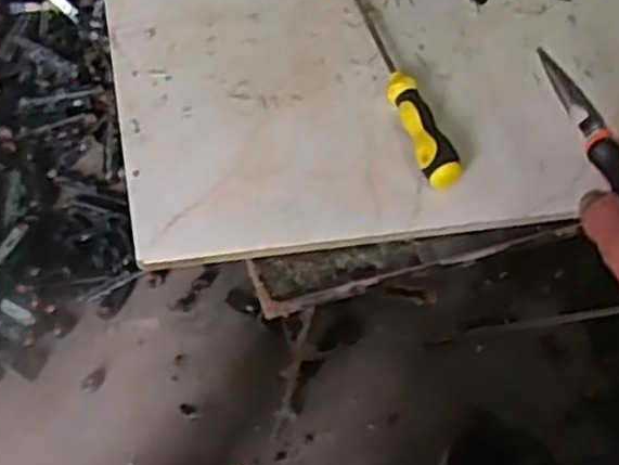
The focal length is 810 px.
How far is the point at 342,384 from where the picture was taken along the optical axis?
89.4 centimetres

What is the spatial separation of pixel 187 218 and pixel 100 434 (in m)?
0.450

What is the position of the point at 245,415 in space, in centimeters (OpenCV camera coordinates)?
(-7.0, 20.0, 86.6)

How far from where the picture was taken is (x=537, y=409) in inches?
33.89

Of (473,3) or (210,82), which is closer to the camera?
(210,82)

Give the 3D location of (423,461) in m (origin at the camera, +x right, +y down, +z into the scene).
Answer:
(0.120, 0.240, 0.833)

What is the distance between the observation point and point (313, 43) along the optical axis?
1.813 ft

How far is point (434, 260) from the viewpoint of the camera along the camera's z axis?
48.7 cm

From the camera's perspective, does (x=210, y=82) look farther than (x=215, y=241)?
Yes

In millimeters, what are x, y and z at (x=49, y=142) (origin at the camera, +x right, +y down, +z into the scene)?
(-318, -107, 1006)

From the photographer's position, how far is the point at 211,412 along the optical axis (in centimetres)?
86.4

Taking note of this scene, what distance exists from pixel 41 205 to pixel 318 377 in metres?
0.386

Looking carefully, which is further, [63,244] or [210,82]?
[63,244]

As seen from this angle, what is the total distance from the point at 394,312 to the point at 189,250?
1.725 ft

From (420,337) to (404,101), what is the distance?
46.8 cm

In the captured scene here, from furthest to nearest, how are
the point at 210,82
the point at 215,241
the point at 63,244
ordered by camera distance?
the point at 63,244 > the point at 210,82 > the point at 215,241

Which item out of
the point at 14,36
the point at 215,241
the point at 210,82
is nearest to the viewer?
the point at 215,241

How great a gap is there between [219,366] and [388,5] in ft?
1.515

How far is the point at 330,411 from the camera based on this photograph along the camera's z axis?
2.863ft

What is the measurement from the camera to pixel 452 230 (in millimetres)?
491

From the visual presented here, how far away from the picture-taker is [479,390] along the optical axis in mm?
882

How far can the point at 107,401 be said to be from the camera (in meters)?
0.851

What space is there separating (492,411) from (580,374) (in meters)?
0.125
